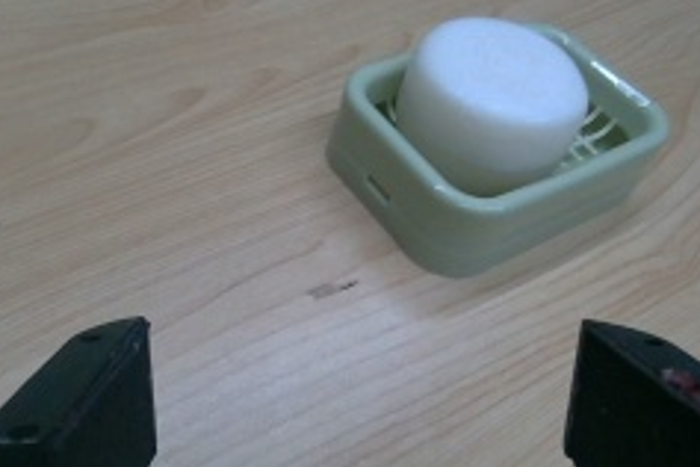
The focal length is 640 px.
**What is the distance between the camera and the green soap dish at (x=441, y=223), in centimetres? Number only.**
21.9

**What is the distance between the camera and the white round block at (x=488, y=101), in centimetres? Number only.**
21.2

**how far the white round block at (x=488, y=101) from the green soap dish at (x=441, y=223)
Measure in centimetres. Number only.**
4.2

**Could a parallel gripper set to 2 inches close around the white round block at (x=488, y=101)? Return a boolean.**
false

